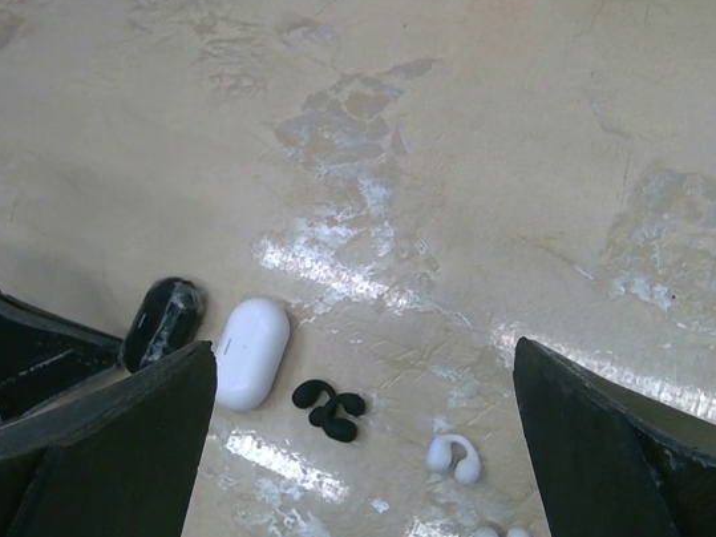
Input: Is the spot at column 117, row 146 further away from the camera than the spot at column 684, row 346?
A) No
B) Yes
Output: B) Yes
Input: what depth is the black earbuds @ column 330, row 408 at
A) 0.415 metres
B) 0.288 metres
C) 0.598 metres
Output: B) 0.288 metres
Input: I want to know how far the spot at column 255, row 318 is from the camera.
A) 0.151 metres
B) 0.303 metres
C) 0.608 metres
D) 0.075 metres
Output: B) 0.303 metres
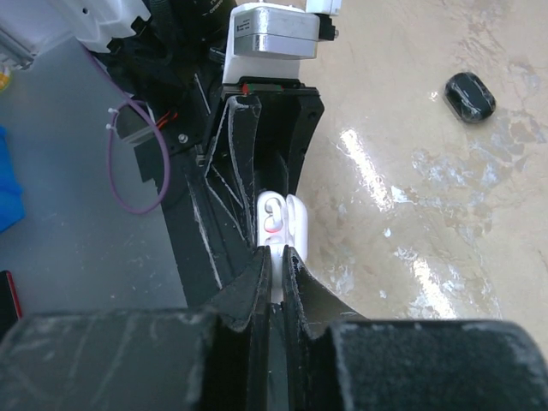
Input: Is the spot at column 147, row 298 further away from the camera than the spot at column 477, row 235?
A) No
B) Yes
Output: B) Yes
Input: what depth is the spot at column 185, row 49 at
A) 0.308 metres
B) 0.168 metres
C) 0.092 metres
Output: A) 0.308 metres
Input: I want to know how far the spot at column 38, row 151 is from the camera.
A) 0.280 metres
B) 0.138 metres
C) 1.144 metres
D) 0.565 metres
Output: D) 0.565 metres
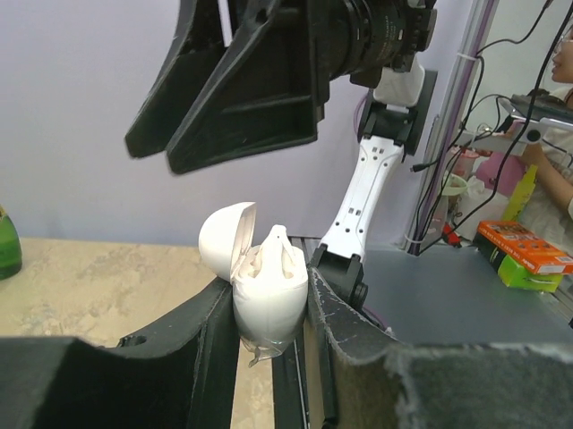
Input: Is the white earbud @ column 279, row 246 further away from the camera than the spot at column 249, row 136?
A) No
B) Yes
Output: A) No
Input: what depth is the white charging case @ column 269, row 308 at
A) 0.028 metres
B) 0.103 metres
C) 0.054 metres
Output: B) 0.103 metres
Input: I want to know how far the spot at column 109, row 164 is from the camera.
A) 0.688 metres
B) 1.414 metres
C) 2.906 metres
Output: A) 0.688 metres
